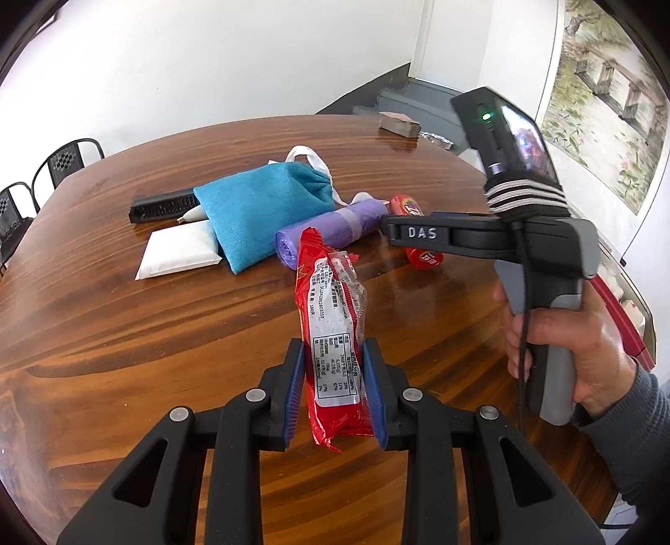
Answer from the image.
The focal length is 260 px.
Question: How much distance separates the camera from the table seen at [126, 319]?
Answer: Depth: 159 millimeters.

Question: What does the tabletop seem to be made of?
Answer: Wood, with a visible grain

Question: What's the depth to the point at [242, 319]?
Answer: Its depth is about 175 millimeters.

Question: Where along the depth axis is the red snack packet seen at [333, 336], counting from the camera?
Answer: That's 113 millimeters.

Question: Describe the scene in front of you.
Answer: A brown table holds several items, including a blue cloth bag, a purple roll, a small white packet and a red and white packet between your gripper's jaws. On the right, a person's hand holds a grey and black handheld device with a small screen. Black chairs, white walls and a picture of a garden-like scene are visible in the background.

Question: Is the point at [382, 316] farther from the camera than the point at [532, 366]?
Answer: yes

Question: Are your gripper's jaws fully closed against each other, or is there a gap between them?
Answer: There is a gap between them

